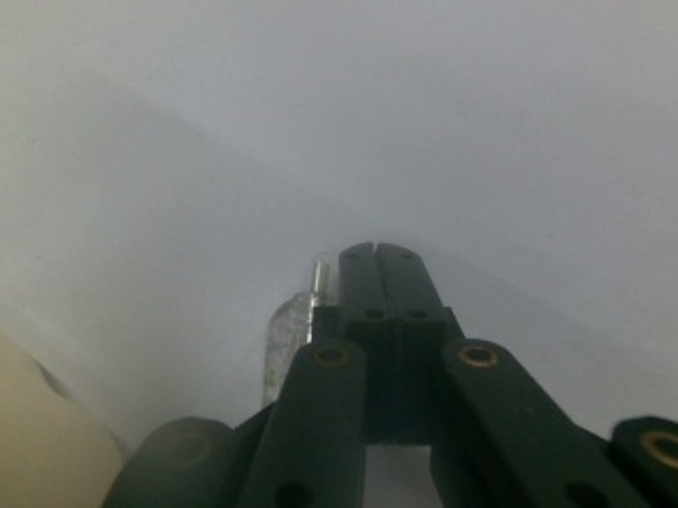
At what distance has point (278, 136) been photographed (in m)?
0.14

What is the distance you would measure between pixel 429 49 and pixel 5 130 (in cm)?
13.6

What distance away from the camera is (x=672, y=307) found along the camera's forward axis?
10.8cm

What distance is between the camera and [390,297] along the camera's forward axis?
0.08 m

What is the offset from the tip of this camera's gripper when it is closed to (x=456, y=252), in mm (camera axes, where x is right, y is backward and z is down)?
(22, -5, -9)

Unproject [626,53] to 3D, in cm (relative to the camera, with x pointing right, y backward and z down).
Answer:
(8.8, -14.2, -6.2)

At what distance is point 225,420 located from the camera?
0.10m

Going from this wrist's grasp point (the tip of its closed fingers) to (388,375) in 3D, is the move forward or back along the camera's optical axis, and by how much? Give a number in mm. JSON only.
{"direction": "back", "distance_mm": 36}

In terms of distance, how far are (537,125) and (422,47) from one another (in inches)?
1.76

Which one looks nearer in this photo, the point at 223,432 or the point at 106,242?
the point at 223,432

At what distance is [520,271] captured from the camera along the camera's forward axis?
0.11 m

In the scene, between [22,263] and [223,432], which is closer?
[223,432]

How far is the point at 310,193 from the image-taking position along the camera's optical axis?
12.6 centimetres

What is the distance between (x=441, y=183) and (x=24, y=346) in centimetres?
11.4

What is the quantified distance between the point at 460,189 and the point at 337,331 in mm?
64

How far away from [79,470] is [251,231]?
0.07 meters

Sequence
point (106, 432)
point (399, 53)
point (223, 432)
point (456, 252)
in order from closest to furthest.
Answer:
1. point (223, 432)
2. point (106, 432)
3. point (456, 252)
4. point (399, 53)

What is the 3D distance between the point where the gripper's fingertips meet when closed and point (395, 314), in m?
0.04

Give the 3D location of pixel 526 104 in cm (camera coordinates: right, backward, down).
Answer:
(5.5, -13.6, -4.4)

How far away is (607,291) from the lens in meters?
0.11

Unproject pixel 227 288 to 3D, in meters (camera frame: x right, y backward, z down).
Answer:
(-0.028, -0.116, 0.009)

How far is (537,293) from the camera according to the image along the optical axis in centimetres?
11.1

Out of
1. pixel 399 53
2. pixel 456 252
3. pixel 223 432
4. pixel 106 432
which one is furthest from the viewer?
pixel 399 53

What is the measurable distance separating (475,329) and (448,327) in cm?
3.4

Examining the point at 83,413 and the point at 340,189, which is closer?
the point at 83,413

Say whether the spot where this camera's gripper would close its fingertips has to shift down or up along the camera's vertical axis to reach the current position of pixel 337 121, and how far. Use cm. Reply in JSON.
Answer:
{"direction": "up", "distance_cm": 4.8}

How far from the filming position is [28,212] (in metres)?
0.13
